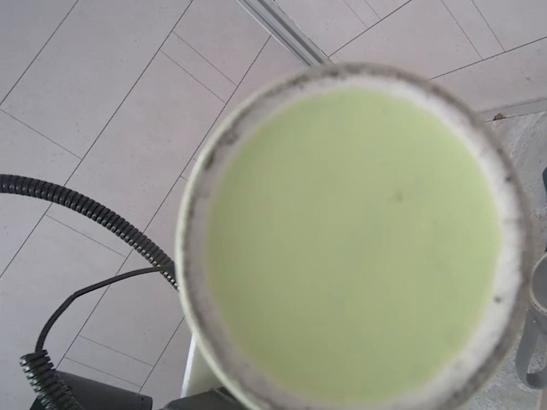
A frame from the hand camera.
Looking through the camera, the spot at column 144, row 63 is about 28.3in away.
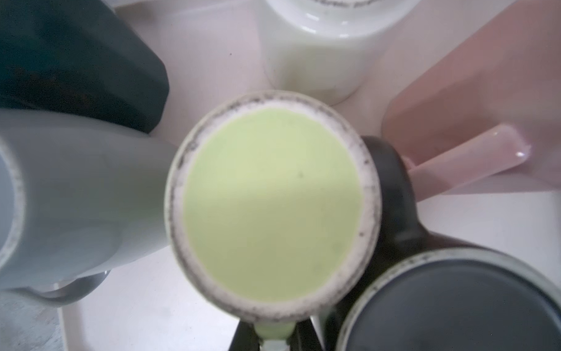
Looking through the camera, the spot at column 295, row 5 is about 3.4in away.
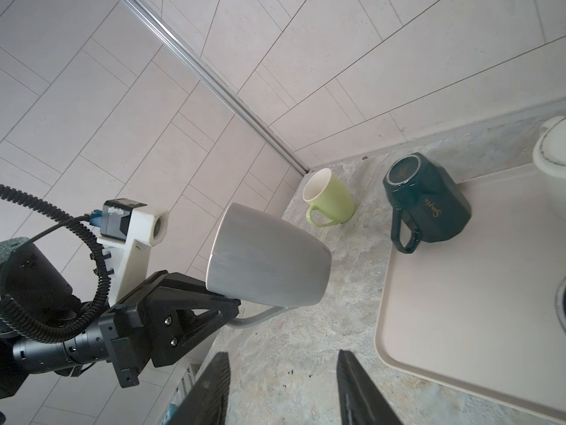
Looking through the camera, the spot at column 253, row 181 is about 34.1in away.
